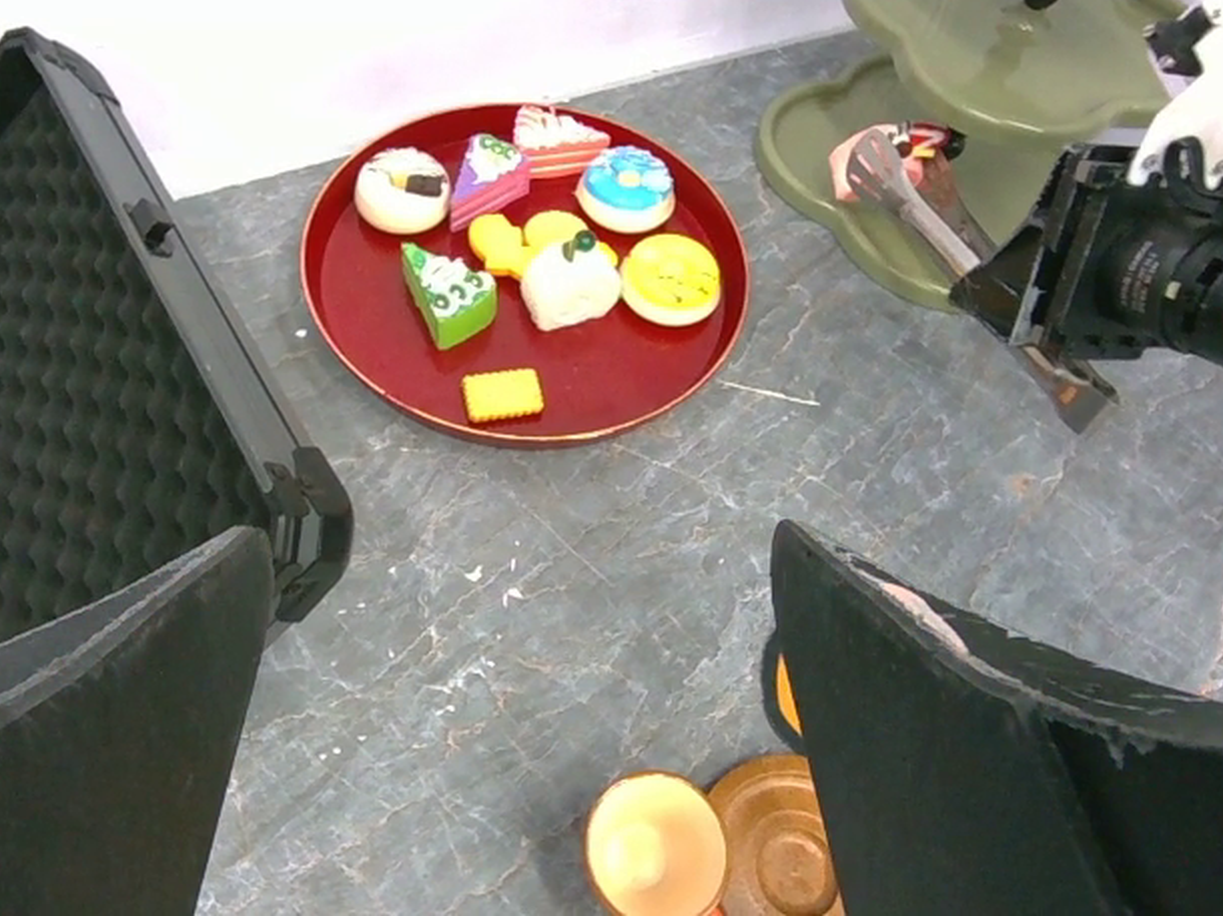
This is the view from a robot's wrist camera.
**Question:** For the white donut near (399, 179) to end up horizontally centred in the image, which way sideways does it need to move?
**Answer:** Right

**Question:** On screen, must the white donut near (399, 179) move down or up to reach the red tray near (624, 365)?
**Answer:** Down

**Question:** Toward the yellow donut near (672, 275): must the white donut near (399, 179) shift left or right in the frame?
**Answer:** Right

**Question:** Can you tell me if the yellow donut near (672, 275) is right or left of the cake slice near (454, 293) in this shot?
**Answer:** Right

**Question:** Horizontal direction for moving the white donut near (399, 179) to the red tray near (624, 365)? (left/right)
**Answer:** Right

**Question:** Is the width of the white donut near (399, 179) greater than 10 centimetres? Return a boolean.
**Answer:** False

